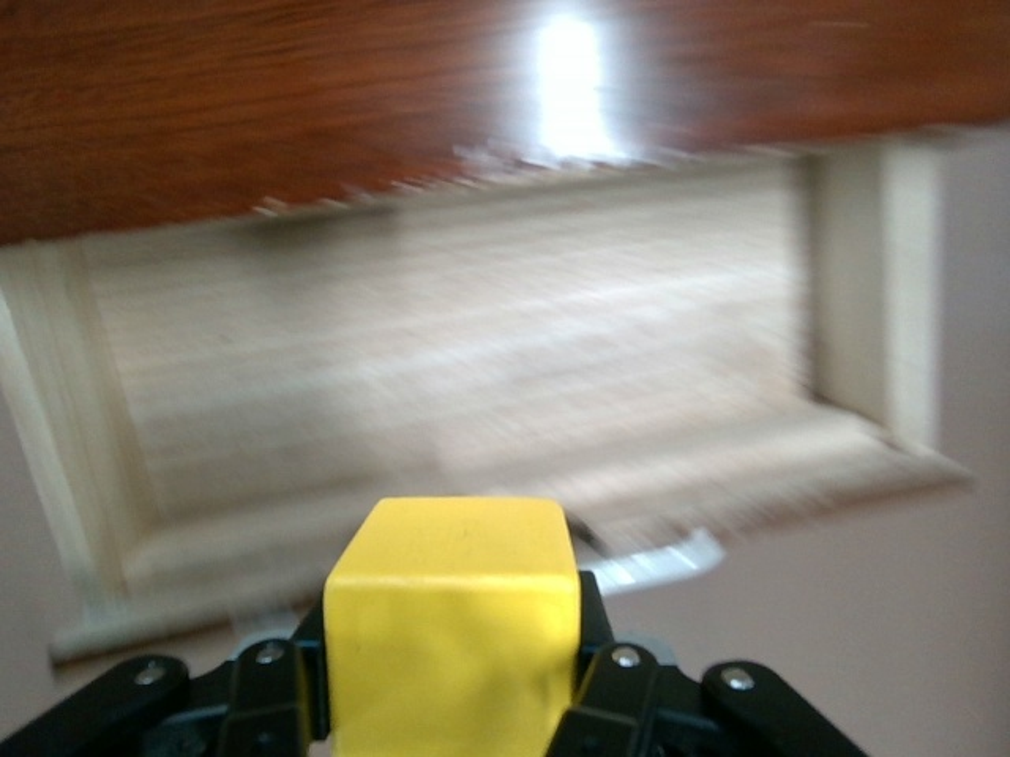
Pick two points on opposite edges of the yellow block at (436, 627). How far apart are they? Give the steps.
Real size ≈ 5.0 cm
Edge pixels: (325, 627), (578, 627)
Size in pixels = 578 - 325 = 253 px
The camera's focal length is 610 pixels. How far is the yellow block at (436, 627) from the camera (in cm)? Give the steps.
Distance from the camera = focal length · real size / size in pixels = 610 · 5.0 / 253 = 12.1 cm
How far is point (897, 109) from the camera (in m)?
0.17
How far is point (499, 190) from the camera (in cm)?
25.4
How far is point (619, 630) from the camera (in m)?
0.41
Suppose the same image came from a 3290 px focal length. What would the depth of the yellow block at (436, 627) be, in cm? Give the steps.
Distance from the camera = focal length · real size / size in pixels = 3290 · 5.0 / 253 = 65.0 cm
